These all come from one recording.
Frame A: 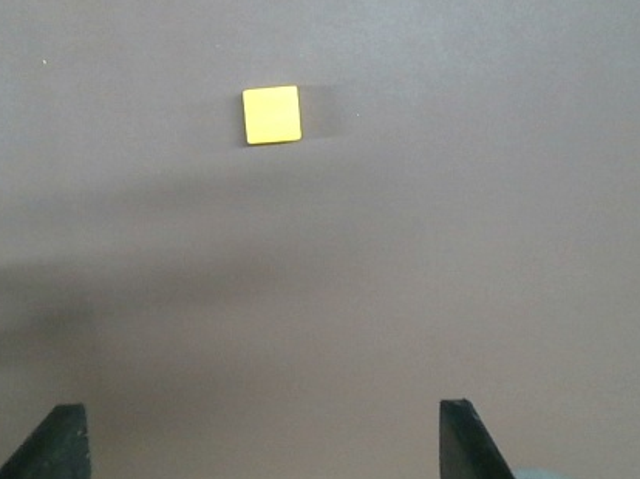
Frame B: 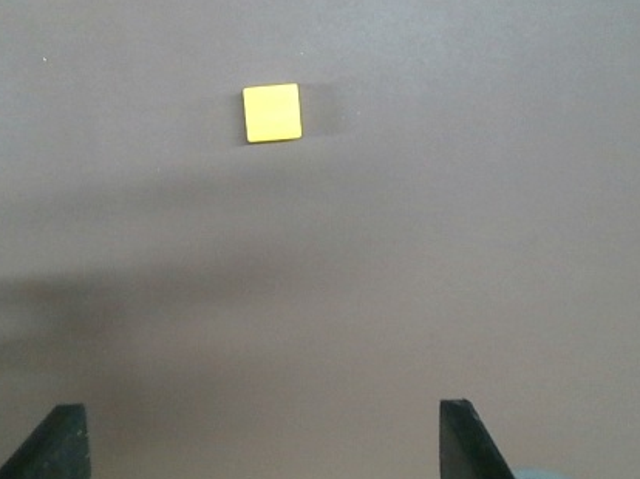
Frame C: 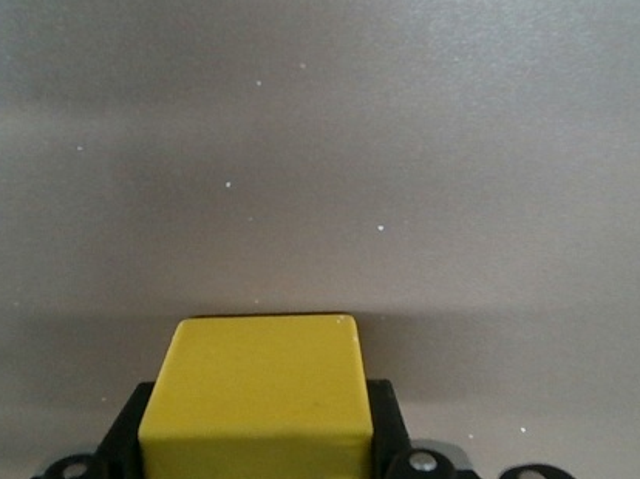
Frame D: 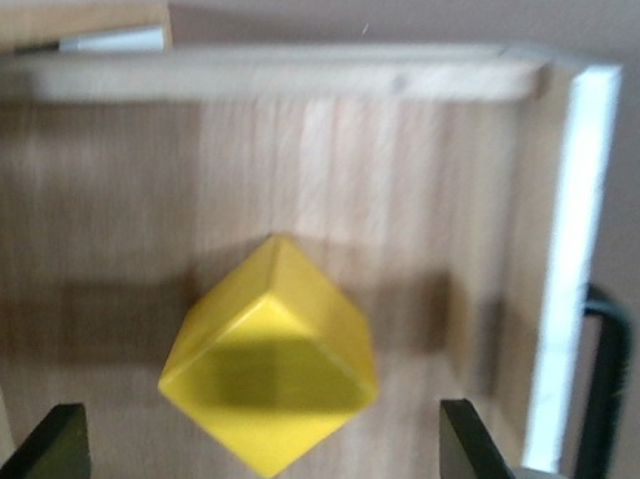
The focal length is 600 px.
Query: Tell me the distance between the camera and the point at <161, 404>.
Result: ~22.6 cm
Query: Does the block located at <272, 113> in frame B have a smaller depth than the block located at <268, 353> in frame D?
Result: no
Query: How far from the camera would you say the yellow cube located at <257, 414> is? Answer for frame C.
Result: ~13.1 cm
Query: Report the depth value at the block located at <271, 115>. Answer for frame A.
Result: ~54.7 cm
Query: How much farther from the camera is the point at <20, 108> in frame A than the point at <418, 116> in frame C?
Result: 43.1 cm
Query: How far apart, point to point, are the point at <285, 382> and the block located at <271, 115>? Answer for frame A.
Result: ~29.1 cm
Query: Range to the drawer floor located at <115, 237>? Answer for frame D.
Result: ~20.1 cm
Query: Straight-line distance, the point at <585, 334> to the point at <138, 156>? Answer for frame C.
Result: ~13.5 cm
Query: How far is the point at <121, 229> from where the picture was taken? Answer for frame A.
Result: ~61.5 cm
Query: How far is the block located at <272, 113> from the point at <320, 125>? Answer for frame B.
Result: ~6.3 cm
